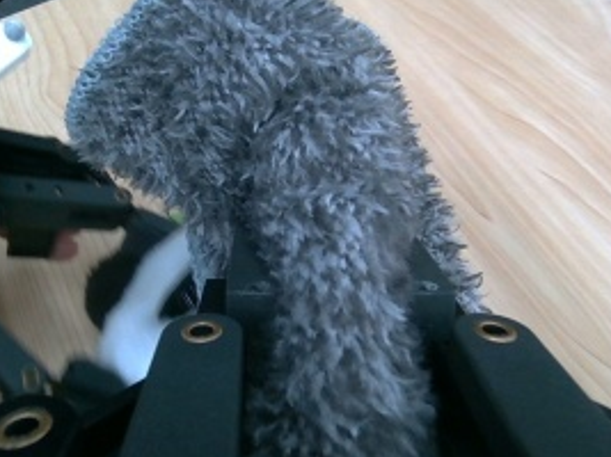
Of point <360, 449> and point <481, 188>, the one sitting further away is point <481, 188>.
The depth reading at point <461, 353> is 0.070 metres.
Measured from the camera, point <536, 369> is 0.065 metres away.
